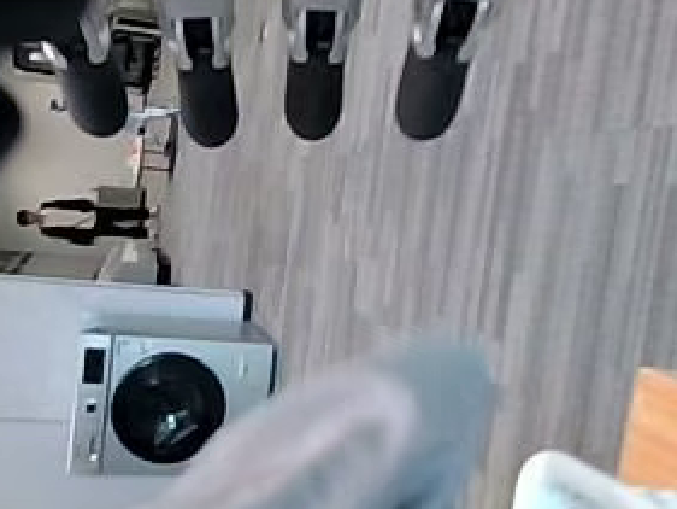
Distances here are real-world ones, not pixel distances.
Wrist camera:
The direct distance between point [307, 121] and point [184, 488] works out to 10.8 cm.
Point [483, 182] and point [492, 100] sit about 13.2 cm from each other.
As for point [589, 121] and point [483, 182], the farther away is point [483, 182].
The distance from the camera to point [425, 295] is 142.3 cm.
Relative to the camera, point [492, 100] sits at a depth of 127.0 cm.
